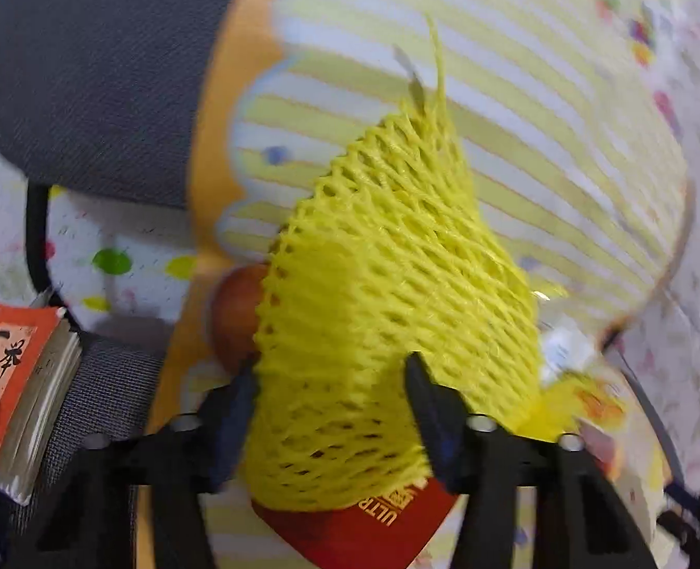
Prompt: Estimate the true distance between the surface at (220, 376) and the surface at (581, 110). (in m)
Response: 0.281 metres

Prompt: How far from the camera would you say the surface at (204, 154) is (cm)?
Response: 13.1 centimetres

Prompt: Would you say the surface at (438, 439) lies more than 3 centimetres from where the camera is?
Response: yes

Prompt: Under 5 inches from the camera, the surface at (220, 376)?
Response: no

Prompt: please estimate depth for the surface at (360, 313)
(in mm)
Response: 110 millimetres

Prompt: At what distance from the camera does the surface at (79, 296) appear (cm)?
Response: 30.5 centimetres

